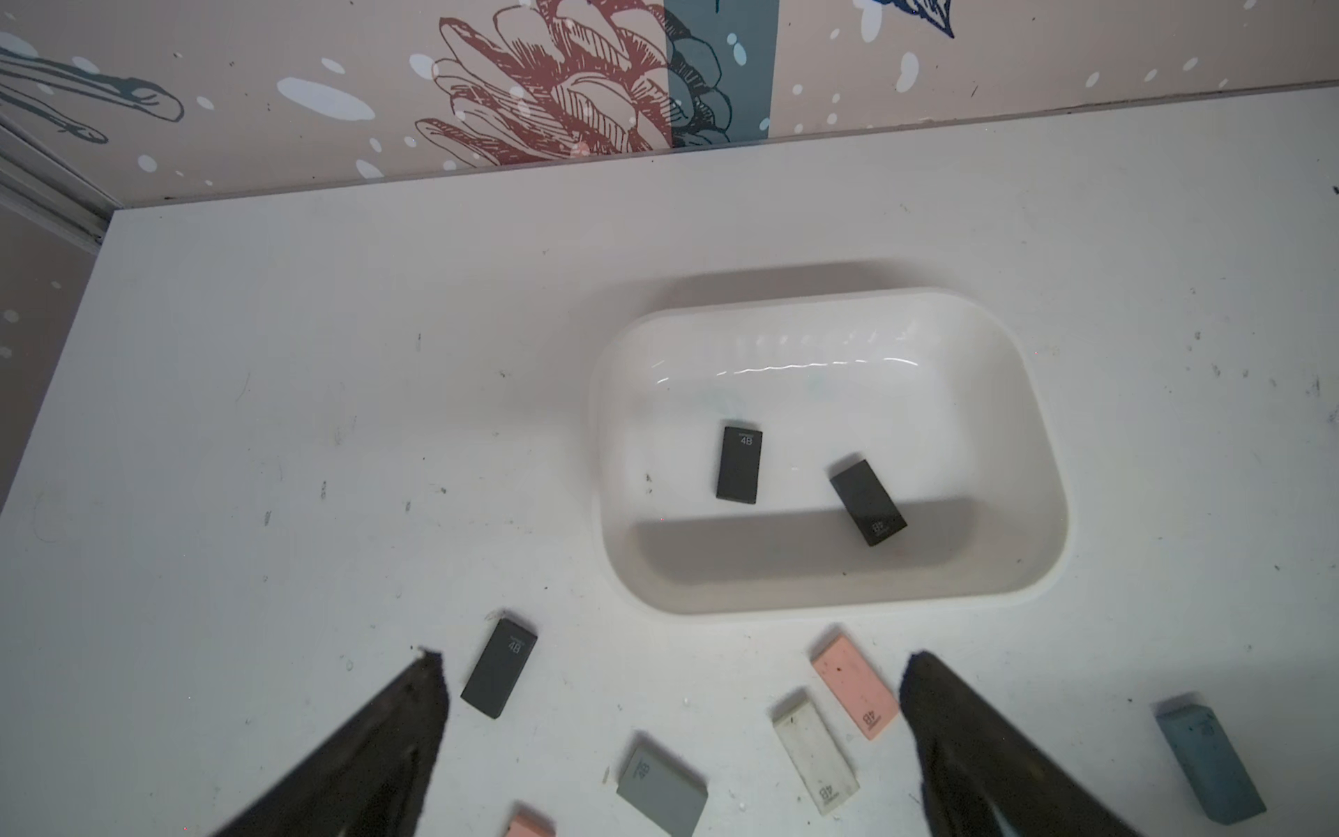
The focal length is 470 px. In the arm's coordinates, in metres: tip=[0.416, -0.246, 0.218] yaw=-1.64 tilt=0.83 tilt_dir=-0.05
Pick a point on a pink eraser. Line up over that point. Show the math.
Pink eraser: at (844, 669)
Going straight down, the gripper lands at: (674, 624)
Offset right in the image: about 0.096 m
Offset up in the image: about -0.022 m
Image right, in the arm's axes = (cos(yaw), sin(yaw)) = (cos(-1.64), sin(-1.64)) = (-0.069, -0.998)
Image up, in the arm's axes = (-sin(yaw), cos(yaw)) = (0.998, -0.069)
Move = offset right * image right + offset up * image up = 0.096 * (-0.069, -0.998) + (-0.022) * (0.998, -0.069) = (-0.029, -0.094) m
New position = tip + move = (0.416, -0.246) + (-0.029, -0.094) = (0.387, -0.340) m
Length of the move = sqrt((-0.029)^2 + (-0.094)^2) = 0.098 m
Already lined up (within 0.02 m)? 0.098 >= 0.02, so no
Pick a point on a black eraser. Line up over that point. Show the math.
Black eraser: at (867, 501)
Going straight down, the gripper lands at: (674, 624)
Offset right in the image: about 0.120 m
Offset up in the image: about 0.065 m
Image right, in the arm's axes = (cos(yaw), sin(yaw)) = (cos(-1.64), sin(-1.64)) = (-0.069, -0.998)
Image up, in the arm's axes = (-sin(yaw), cos(yaw)) = (0.998, -0.069)
Move = offset right * image right + offset up * image up = 0.120 * (-0.069, -0.998) + 0.065 * (0.998, -0.069) = (0.057, -0.124) m
New position = tip + move = (0.416, -0.246) + (0.057, -0.124) = (0.473, -0.370) m
Length of the move = sqrt(0.057^2 + (-0.124)^2) = 0.136 m
Already lined up (within 0.02 m)? 0.136 >= 0.02, so no
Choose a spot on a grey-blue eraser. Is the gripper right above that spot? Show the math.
Grey-blue eraser: at (1192, 730)
Going straight down, the gripper lands at: (674, 624)
Offset right in the image: about 0.274 m
Offset up in the image: about -0.050 m
Image right, in the arm's axes = (cos(yaw), sin(yaw)) = (cos(-1.64), sin(-1.64)) = (-0.069, -0.998)
Image up, in the arm's axes = (-sin(yaw), cos(yaw)) = (0.998, -0.069)
Move = offset right * image right + offset up * image up = 0.274 * (-0.069, -0.998) + (-0.050) * (0.998, -0.069) = (-0.069, -0.270) m
New position = tip + move = (0.416, -0.246) + (-0.069, -0.270) = (0.347, -0.516) m
Length of the move = sqrt((-0.069)^2 + (-0.270)^2) = 0.279 m
Lined up (within 0.02 m)? 0.279 >= 0.02, so no
